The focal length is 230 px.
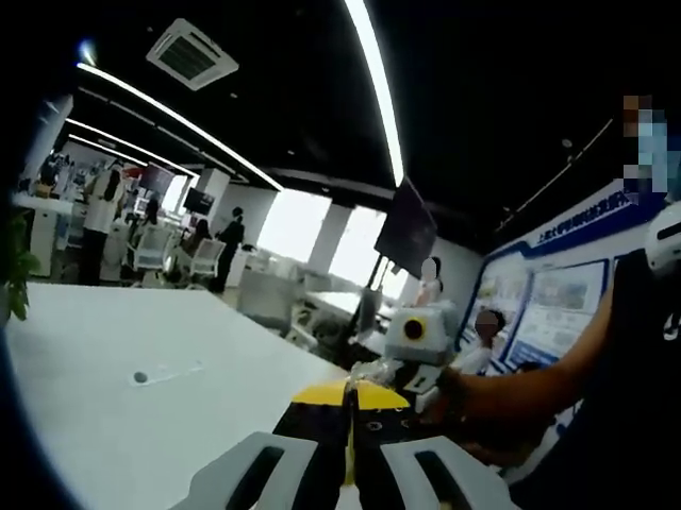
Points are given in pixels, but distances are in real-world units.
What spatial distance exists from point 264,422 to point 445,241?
466.6 centimetres

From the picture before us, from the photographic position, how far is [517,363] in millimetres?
1595

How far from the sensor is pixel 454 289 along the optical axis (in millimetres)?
4196

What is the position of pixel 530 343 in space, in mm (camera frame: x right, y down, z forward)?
(1642, 608, 1532)

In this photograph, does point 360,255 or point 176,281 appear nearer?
point 176,281

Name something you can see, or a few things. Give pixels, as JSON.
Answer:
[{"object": "white table", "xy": [128, 414]}]

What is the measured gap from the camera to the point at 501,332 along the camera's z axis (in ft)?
7.38

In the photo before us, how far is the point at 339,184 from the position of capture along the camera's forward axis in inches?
165.48

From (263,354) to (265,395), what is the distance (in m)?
0.24

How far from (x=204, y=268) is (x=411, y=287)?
3.68 meters

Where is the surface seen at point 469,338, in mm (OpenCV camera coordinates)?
(1931, 997, 3262)

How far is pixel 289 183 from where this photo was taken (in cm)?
519.4

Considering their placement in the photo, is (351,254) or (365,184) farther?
(351,254)

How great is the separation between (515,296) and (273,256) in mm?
4971

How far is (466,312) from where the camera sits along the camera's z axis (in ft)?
13.18

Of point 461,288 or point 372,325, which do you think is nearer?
point 372,325

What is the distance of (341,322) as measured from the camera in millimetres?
2440

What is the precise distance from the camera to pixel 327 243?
5.08m
